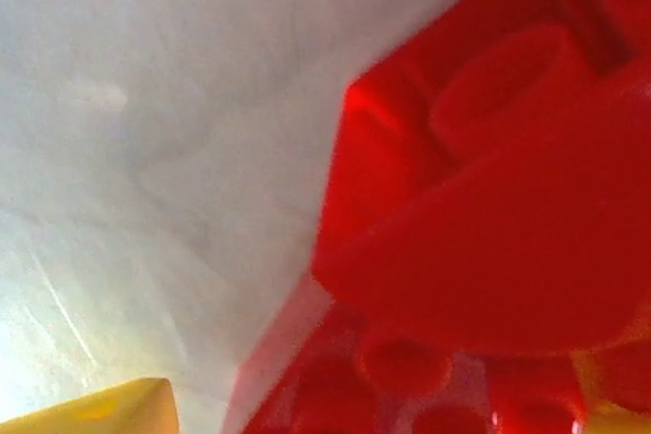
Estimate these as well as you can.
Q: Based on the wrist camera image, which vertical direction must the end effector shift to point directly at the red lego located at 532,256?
up
